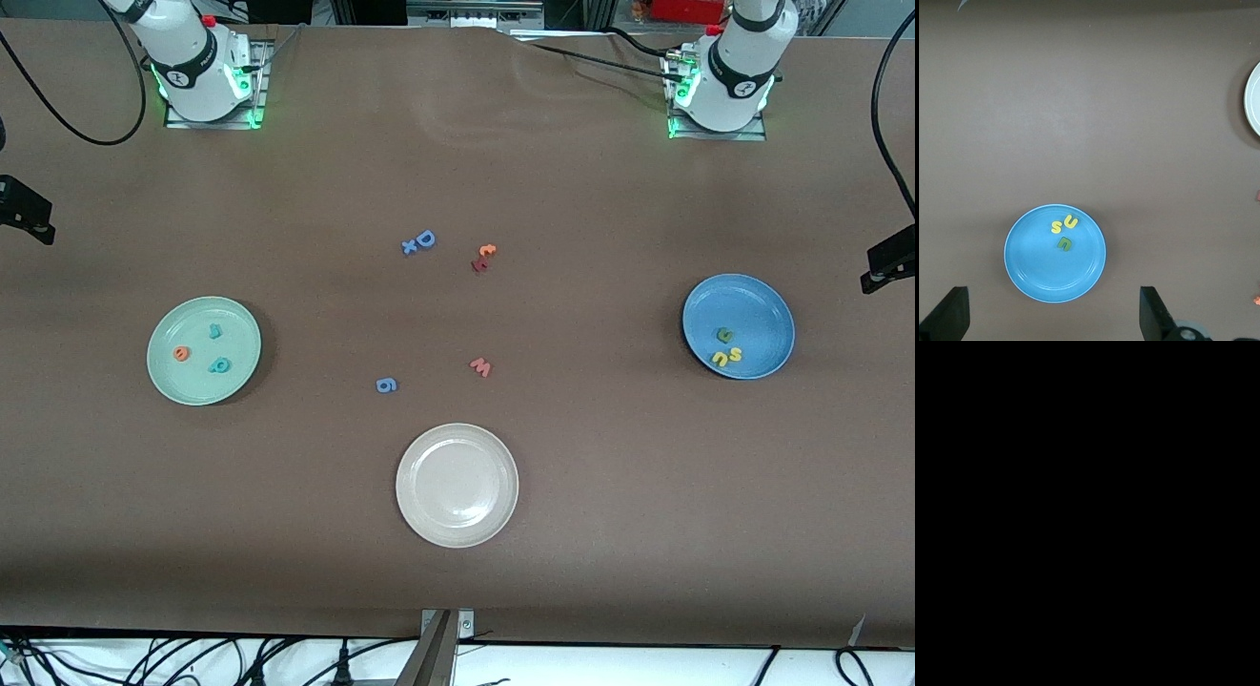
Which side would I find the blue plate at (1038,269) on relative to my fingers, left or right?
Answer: left
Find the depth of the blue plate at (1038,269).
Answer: approximately 58.2 cm
